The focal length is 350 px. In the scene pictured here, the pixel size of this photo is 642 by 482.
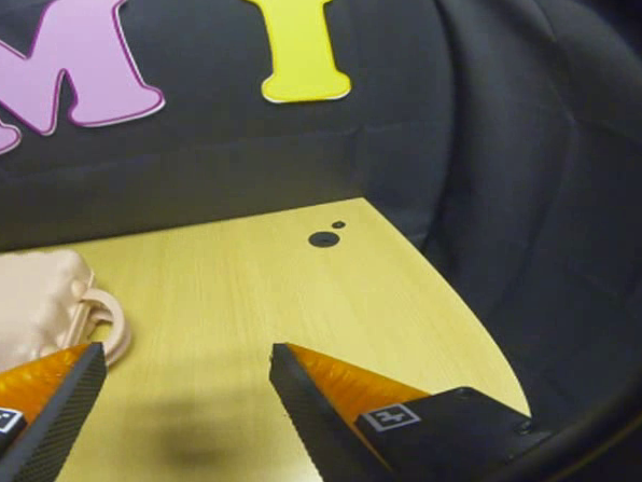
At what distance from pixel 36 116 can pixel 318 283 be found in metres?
0.539

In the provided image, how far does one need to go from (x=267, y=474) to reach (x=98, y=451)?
7.44 inches

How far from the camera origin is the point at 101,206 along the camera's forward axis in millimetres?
524

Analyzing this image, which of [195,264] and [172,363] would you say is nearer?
[172,363]

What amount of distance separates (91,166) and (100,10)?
0.302 m

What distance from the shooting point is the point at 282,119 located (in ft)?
1.839

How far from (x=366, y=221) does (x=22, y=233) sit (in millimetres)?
693

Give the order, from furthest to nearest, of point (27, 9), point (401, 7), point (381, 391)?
1. point (401, 7)
2. point (27, 9)
3. point (381, 391)

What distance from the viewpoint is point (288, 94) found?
21.07 inches

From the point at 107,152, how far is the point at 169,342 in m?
0.358

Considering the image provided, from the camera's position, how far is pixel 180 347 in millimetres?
410

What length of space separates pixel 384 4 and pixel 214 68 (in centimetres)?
37.2

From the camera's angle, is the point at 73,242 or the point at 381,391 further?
the point at 73,242

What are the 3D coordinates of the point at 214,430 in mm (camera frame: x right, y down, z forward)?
(-92, 238, 315)

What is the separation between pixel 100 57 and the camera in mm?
361

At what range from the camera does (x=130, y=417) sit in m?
0.308

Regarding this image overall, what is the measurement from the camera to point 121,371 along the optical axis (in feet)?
1.183

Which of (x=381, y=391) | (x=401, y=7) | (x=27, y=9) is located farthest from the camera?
(x=401, y=7)

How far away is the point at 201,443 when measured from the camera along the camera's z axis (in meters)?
0.299

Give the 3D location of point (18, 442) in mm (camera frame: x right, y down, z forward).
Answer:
(-66, 63, 47)

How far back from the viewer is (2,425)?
1.84 inches

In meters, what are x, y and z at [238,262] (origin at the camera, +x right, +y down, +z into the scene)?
(-0.137, 0.042, 0.567)

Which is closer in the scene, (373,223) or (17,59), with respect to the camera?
(17,59)
